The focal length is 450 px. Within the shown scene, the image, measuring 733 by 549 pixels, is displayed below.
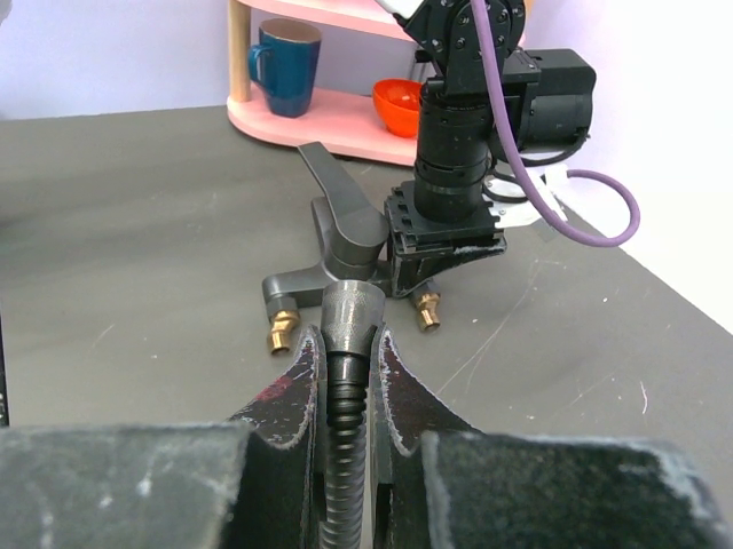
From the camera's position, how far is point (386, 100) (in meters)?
0.68

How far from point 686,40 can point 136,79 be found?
0.74 metres

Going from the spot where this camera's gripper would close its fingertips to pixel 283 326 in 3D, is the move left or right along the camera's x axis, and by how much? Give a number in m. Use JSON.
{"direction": "left", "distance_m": 0.070}

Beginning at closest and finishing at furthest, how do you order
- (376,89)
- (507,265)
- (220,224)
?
1. (220,224)
2. (507,265)
3. (376,89)

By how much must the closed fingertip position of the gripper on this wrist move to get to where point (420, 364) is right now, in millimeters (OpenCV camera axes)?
(55, 61, 272)

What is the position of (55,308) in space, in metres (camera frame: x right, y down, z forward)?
(-0.275, 0.027, 0.392)

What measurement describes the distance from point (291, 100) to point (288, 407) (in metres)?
0.62

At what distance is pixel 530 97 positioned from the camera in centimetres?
30.7

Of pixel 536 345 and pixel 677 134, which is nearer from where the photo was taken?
pixel 536 345

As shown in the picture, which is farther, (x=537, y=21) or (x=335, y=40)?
(x=335, y=40)

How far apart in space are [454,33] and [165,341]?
32.7 centimetres

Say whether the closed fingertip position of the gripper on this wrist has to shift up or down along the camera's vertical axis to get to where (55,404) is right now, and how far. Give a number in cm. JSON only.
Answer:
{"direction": "down", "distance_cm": 7.4}

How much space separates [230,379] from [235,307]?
0.263ft

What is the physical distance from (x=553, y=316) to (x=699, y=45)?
1.193ft

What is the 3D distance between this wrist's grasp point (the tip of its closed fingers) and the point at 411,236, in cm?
24.0

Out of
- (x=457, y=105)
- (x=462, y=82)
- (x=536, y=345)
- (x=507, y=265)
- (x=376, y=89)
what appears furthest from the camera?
(x=376, y=89)

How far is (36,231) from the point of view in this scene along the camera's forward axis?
1.478 ft

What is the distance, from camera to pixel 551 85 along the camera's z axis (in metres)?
0.31

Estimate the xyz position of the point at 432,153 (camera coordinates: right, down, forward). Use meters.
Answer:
(0.050, -0.095, 0.342)

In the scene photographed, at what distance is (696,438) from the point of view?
419 millimetres

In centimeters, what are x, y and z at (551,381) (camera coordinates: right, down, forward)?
(18.0, 10.1, 43.5)

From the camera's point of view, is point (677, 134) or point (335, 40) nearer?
point (677, 134)

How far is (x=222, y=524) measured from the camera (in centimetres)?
3.0

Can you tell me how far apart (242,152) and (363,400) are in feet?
1.96

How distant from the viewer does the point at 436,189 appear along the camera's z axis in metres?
0.36

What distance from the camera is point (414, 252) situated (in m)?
0.38

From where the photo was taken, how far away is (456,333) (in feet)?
1.50
